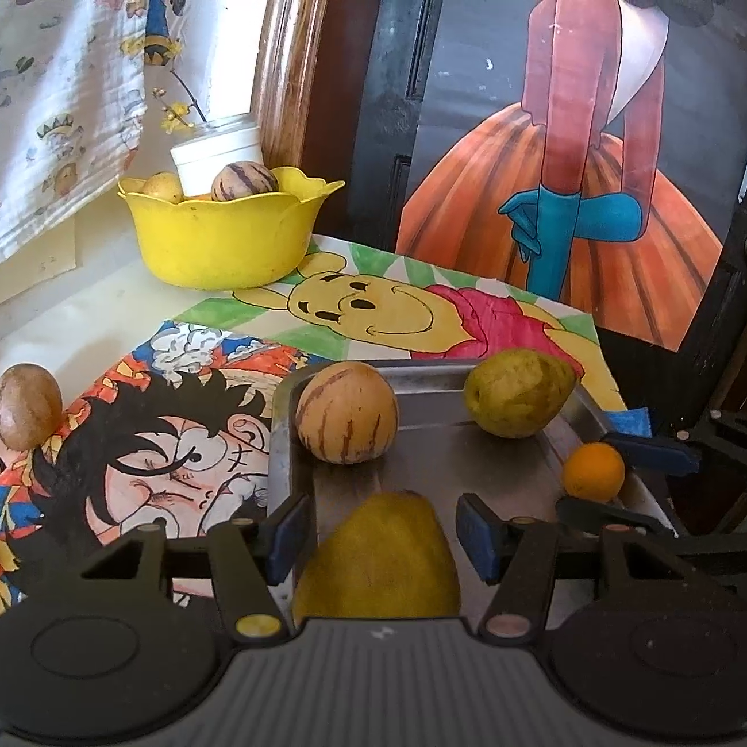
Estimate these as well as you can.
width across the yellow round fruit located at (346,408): 5.0 cm
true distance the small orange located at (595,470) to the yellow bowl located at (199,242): 31.9 cm
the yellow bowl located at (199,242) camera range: 30.2 cm
